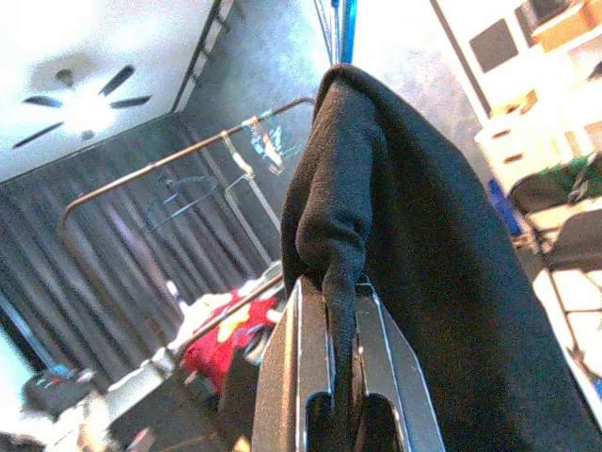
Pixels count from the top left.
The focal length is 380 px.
the point at (339, 94) distance to camera: 4.6 inches
the point at (352, 304) z distance from camera: 3.3 inches
sensor-to-point at (402, 104) distance: 4.6 inches
range to the point at (534, 379): 3.7 inches
